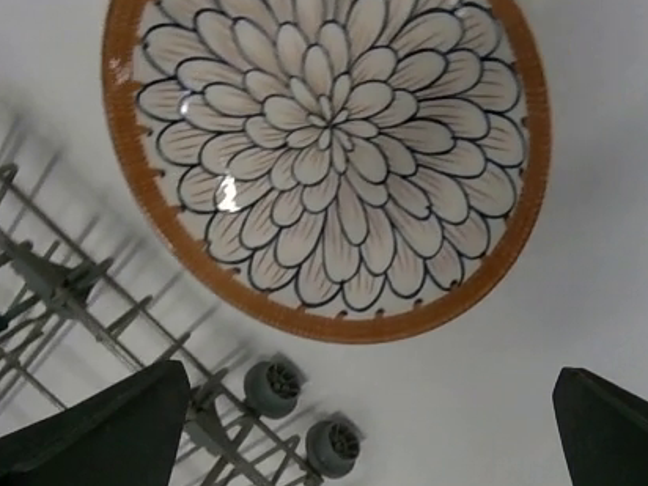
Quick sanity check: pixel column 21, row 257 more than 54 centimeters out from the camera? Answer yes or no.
No
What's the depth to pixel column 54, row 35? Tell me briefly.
34.3 centimeters.
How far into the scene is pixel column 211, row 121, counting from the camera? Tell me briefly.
31.9 centimeters from the camera.
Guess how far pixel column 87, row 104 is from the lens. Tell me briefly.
That's 35.4 centimeters.
